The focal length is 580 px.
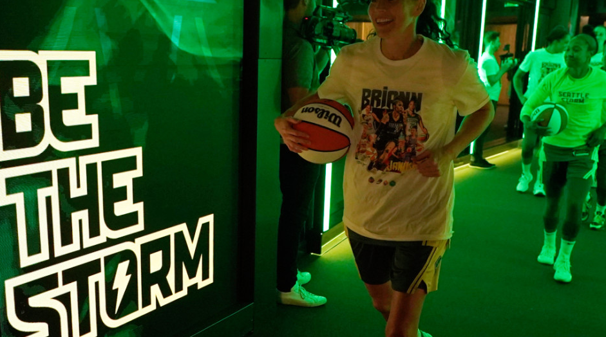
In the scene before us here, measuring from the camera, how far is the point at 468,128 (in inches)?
83.3

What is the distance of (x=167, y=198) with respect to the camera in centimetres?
250

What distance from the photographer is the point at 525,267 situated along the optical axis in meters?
4.29

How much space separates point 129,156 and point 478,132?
1332mm

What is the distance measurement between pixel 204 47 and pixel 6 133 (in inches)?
38.6

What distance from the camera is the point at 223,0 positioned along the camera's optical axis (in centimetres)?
263

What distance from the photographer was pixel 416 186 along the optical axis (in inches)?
82.4

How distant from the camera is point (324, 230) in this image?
448 cm

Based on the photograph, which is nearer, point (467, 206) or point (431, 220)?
point (431, 220)

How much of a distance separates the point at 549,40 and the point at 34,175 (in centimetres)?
620

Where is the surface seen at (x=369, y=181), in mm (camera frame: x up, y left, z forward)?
(-48, -247, 2136)

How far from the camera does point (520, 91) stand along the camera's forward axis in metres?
7.12

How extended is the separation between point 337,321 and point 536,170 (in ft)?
15.2

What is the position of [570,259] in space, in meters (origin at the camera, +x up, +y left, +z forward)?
(-0.72, -2.11, 4.54)

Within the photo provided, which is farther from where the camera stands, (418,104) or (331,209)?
(331,209)

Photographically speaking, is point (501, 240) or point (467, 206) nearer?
point (501, 240)

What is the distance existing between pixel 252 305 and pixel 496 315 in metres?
1.47

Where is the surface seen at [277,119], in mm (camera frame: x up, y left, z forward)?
(184, 97, 2199)

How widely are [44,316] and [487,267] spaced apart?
3.18 m

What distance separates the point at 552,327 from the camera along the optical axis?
10.8ft

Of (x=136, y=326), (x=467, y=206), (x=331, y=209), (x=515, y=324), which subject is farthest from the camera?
(x=467, y=206)

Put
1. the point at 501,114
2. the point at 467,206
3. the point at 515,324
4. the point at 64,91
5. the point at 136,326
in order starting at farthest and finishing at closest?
the point at 501,114
the point at 467,206
the point at 515,324
the point at 136,326
the point at 64,91

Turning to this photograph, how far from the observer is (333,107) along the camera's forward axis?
84.5 inches
